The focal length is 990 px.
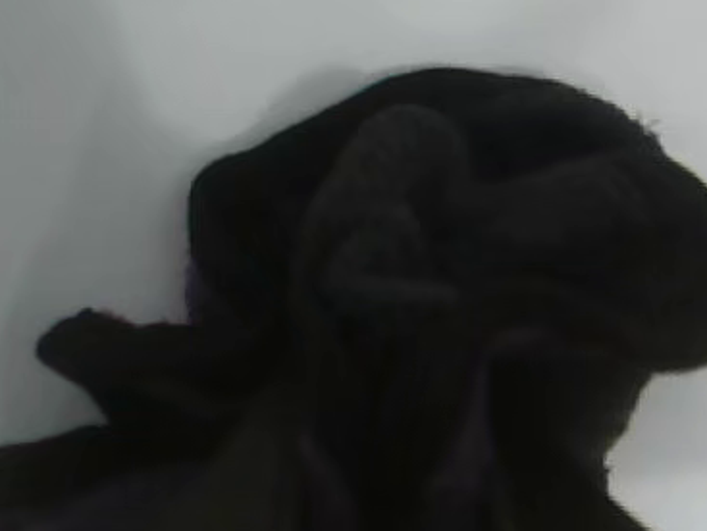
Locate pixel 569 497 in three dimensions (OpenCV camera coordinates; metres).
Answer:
(0.018, 0.020, 0.087)

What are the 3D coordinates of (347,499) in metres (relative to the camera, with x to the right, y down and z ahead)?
(-0.001, 0.024, 0.103)

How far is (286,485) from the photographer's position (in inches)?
3.53

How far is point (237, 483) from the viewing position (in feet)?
0.29

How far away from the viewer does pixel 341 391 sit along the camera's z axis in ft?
0.35

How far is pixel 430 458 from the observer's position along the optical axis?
10.3cm

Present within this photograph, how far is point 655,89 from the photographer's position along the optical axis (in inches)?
6.04

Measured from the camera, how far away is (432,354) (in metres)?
0.11

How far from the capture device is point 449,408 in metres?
0.10

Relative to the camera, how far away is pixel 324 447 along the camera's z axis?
0.10 metres

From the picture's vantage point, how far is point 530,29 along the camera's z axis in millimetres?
154
